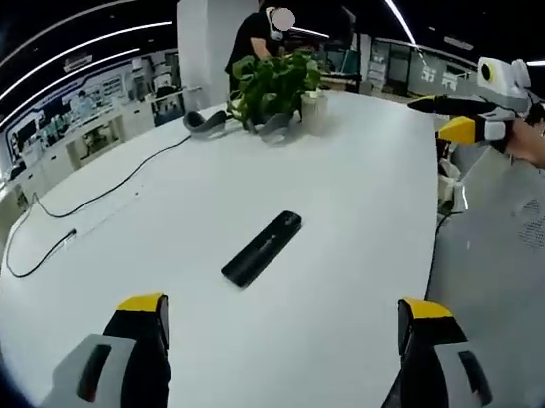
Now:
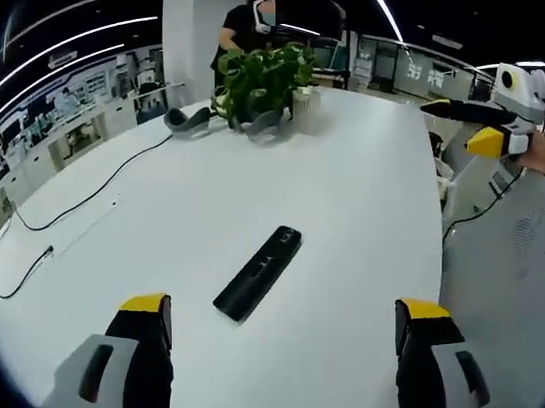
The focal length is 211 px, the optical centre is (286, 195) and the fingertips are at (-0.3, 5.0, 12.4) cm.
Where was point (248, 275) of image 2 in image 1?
[253, 248]
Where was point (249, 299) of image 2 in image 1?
[252, 269]
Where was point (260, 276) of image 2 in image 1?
[263, 251]
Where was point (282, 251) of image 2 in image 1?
[285, 232]
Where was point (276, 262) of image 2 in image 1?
[279, 240]
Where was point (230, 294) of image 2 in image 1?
[236, 264]
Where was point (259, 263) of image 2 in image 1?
[263, 240]
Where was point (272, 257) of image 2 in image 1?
[276, 236]
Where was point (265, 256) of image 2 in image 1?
[269, 235]
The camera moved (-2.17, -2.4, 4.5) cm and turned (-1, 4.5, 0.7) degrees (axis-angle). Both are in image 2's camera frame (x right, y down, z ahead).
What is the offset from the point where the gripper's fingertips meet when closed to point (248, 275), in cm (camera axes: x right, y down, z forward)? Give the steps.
Same point in image 1: (253, 248)
Lens distortion: small
Corrected for the turn = (253, 248) rotated by (1, -4.5, -0.7) degrees = (237, 245)
Parallax in y = 245 − 275 = -30 px
Pixels from centre = 245 − 195 = 50 px
Depth = (focal length × move down − pixels from centre × move ahead) / parallax = (211 × (-2.4) − 50 × 4.5) / (-30) = (-506.4 − 225) / (-30) = -731.4 / (-30) = 24.4 cm
Right of the camera ≈ -4.6 cm
Down from the camera ≈ 9.8 cm
From the fingertips = (right, down, depth) − fingertips = (-4.6, 9.8, 24.4) − (-0.3, 5.0, 12.4) = (-4.3, 4.8, 12.0) cm
Would closing now pinch that exact spot? no
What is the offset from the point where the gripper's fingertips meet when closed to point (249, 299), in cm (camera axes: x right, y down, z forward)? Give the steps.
Same point in image 1: (252, 269)
Lens distortion: too large to triangulate
Depth ≈ 21.2 cm
Right of the camera ≈ -4.2 cm
Down from the camera ≈ 11.6 cm
From the fingertips = (right, down, depth) − fingertips = (-4.2, 11.6, 21.2) − (-0.3, 5.0, 12.4) = (-3.9, 6.6, 8.8) cm
Would closing now pinch that exact spot? no
